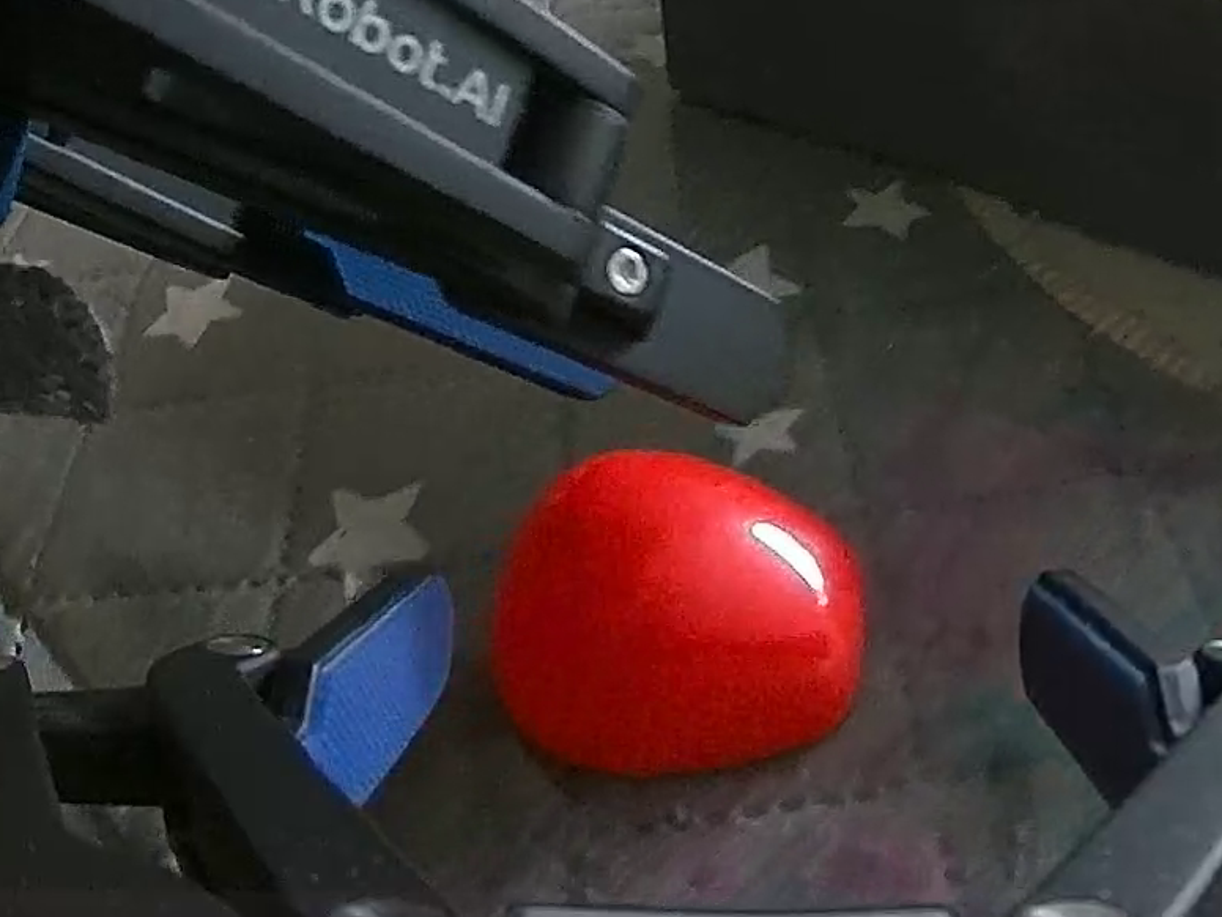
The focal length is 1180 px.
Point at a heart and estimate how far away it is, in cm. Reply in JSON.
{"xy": [676, 618], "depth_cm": 15.4}
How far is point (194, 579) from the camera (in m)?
0.195
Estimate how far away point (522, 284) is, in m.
0.117
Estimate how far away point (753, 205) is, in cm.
27.7
